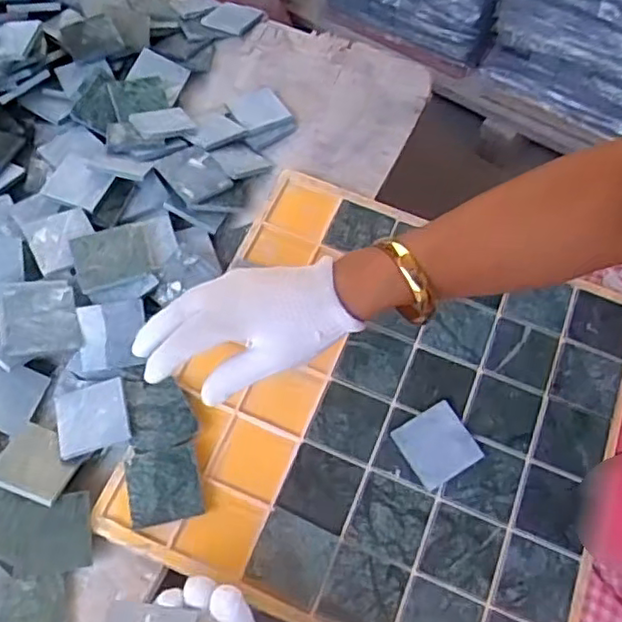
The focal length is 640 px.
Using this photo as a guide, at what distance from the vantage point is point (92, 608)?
0.43 m

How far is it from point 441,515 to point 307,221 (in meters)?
0.26

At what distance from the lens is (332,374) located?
48.4cm

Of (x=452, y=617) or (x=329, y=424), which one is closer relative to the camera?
(x=452, y=617)

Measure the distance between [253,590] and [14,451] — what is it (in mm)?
190

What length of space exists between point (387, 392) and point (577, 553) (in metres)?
0.17

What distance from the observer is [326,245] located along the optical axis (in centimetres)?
53.5

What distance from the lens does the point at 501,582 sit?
42.6 centimetres

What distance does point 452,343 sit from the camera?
1.644 ft

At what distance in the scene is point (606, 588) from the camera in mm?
416

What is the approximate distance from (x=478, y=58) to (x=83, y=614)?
1074mm

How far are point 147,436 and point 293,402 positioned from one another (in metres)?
0.11

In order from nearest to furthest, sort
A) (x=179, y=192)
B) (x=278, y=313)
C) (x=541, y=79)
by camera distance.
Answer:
(x=278, y=313), (x=179, y=192), (x=541, y=79)

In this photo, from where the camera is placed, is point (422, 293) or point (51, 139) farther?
point (51, 139)

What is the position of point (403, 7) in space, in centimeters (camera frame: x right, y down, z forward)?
(17.7, -58.2, 123.0)

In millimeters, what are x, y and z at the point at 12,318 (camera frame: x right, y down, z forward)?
(-214, 5, 460)

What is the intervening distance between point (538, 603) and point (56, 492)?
332mm

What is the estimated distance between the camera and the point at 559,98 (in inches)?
42.13

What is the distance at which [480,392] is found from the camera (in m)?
0.48

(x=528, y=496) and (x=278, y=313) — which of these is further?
(x=528, y=496)

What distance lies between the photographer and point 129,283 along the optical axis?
49.0cm

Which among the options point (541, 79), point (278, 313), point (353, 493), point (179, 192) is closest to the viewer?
point (278, 313)

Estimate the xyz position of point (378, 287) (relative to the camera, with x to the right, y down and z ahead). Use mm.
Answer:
(42, -15, 402)
